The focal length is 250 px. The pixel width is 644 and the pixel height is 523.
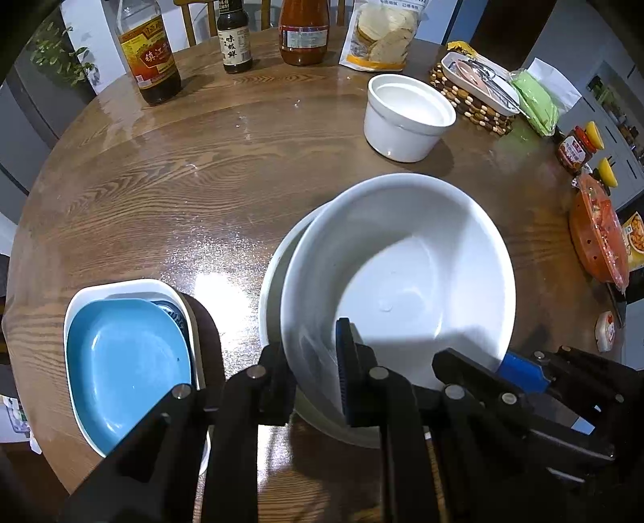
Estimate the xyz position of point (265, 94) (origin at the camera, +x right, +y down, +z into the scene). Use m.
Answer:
(-0.072, -0.209, 0.249)

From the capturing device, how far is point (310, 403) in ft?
0.303

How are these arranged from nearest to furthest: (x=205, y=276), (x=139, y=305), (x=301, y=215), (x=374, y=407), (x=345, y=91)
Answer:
(x=374, y=407) → (x=139, y=305) → (x=205, y=276) → (x=301, y=215) → (x=345, y=91)

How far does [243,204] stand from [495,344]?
0.203 metres

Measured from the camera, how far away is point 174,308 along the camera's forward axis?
0.141 m

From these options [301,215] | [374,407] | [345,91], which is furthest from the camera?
[345,91]

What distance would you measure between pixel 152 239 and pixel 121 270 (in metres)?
0.043

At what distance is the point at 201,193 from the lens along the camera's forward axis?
19.6 cm

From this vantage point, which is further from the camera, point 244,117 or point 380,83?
point 244,117

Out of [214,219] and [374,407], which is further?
[214,219]

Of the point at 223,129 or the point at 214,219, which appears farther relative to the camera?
the point at 223,129

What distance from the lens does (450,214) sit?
111 mm

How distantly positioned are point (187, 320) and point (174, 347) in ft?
0.091

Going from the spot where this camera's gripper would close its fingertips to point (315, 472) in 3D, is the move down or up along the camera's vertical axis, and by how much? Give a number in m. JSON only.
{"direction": "down", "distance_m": 0.118}

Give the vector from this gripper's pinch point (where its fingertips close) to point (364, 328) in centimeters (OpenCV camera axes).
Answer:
(2.3, 0.1, 0.0)

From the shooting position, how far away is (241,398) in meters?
0.063

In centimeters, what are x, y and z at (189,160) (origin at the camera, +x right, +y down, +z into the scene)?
(-13.5, -10.3, 20.7)

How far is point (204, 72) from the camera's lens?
27.1cm

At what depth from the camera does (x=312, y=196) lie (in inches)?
7.92

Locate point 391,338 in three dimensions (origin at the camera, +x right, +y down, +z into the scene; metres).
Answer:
(0.038, 0.043, 0.131)

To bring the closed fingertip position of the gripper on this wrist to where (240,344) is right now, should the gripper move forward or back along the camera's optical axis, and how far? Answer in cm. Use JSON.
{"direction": "forward", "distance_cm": 2.9}

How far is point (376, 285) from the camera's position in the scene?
133 millimetres

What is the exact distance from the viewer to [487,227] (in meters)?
0.100

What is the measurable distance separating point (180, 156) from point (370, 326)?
0.242 meters

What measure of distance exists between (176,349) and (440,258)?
0.581 feet

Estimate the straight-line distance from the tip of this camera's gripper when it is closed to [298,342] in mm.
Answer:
44

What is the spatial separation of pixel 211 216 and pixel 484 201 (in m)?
0.269
